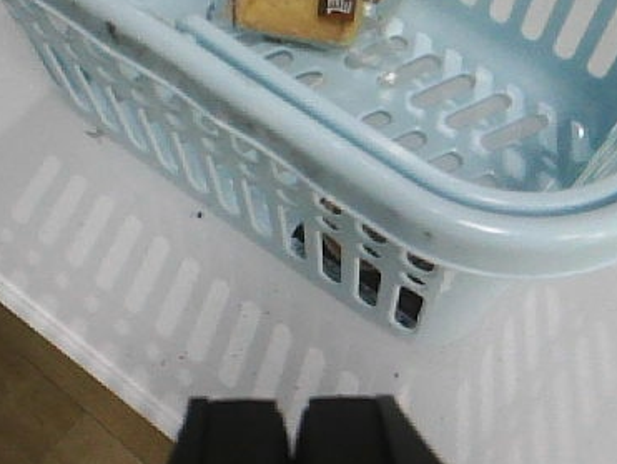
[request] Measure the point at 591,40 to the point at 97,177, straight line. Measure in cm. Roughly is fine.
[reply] 25
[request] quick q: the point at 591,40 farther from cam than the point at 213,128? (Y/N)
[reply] Y.
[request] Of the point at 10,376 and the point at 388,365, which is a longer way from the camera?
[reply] point at 10,376
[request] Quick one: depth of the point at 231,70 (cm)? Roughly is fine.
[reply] 22
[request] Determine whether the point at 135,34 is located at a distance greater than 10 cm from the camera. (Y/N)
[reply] Y.
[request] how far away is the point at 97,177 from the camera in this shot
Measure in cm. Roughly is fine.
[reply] 42
